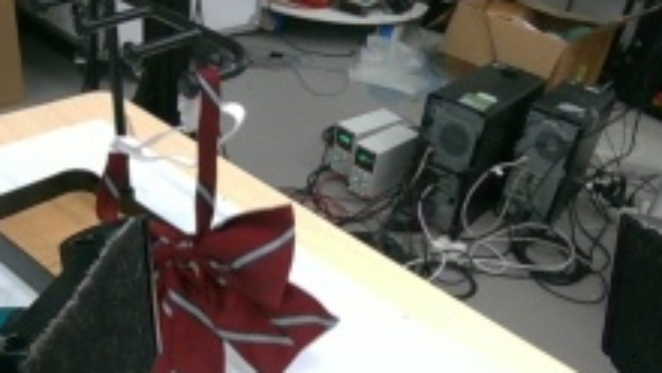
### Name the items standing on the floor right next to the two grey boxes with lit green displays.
black computer towers

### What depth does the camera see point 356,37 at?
~3.07 meters.

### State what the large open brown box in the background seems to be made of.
It seems to be made of cardboard.

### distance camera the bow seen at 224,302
~0.37 meters.

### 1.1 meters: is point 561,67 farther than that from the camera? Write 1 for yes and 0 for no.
1

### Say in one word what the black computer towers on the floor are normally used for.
Computing

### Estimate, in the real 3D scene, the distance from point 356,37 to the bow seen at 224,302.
~2.80 meters.

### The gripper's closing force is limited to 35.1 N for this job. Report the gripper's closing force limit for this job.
The closing force limit is 35.1 N.

